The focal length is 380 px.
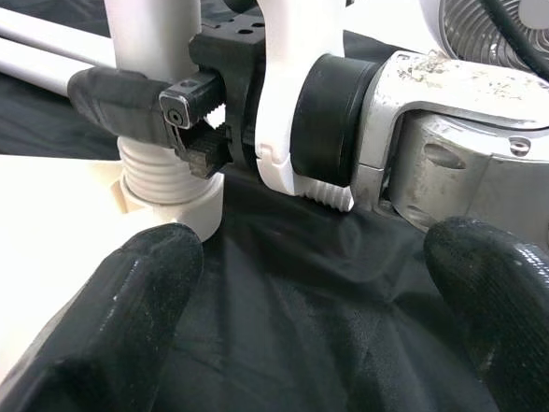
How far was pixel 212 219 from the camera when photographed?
0.677 feet

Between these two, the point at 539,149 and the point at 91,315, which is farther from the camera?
the point at 539,149

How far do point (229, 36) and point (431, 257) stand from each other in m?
0.09

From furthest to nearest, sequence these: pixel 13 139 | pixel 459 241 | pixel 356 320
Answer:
pixel 13 139, pixel 356 320, pixel 459 241

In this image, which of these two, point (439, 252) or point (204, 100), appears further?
point (204, 100)

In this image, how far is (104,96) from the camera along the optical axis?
0.15m

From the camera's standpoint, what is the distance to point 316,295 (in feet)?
0.64

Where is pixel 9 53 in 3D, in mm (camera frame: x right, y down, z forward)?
(-202, -116, 297)

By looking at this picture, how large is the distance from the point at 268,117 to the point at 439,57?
0.06 meters

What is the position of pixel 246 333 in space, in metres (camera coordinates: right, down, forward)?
(-0.013, 0.059, 0.179)

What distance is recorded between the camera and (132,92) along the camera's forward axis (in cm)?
14.0

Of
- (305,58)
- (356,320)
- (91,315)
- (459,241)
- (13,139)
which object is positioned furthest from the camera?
(13,139)

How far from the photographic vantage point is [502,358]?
0.230ft

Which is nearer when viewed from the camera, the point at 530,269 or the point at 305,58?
the point at 530,269

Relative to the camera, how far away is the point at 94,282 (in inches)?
2.66

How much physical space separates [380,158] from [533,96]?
44 millimetres

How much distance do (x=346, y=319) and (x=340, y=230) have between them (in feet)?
0.20

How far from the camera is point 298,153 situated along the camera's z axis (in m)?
0.13

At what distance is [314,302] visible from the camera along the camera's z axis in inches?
7.57

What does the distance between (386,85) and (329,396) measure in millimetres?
125

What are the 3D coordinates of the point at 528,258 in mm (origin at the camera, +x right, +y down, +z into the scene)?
(45, 9, 67)

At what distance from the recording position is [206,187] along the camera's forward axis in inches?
7.61
